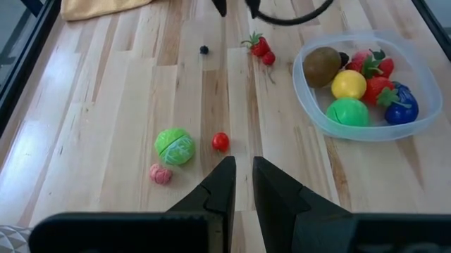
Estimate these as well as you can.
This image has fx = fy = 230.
- Between the kiwi and the image centre, which has the smaller pixel x-coordinate, the object or the centre?
- The centre.
- If the image were flipped only top to bottom, which side of the small red berry seen at (220,141) would the kiwi be on, left or right?
- Right.
- In a horizontally flipped, selfie-style version of this photo, is the lemon on the right or left?
- Left.
- Reading the picture as a north-up map, is the small red berry seen at (220,141) further north than the kiwi?
- No.
- The purple eggplant is not as close as the small red berry seen at (220,141) to which side edge of the photo, left or right?
- Left.
